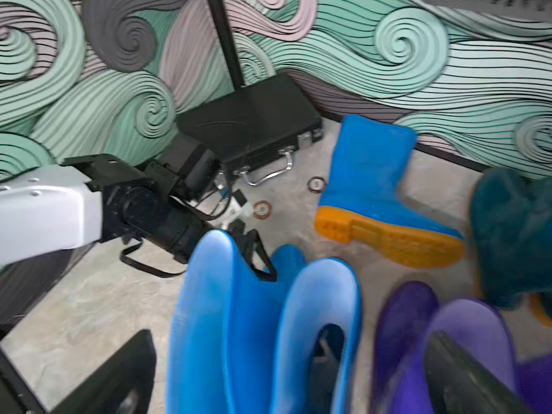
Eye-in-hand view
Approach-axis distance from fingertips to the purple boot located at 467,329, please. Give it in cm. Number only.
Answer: 8
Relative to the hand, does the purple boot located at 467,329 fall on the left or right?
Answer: right
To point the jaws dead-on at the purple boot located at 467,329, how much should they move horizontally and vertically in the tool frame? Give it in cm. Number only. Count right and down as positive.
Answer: [12, 9]
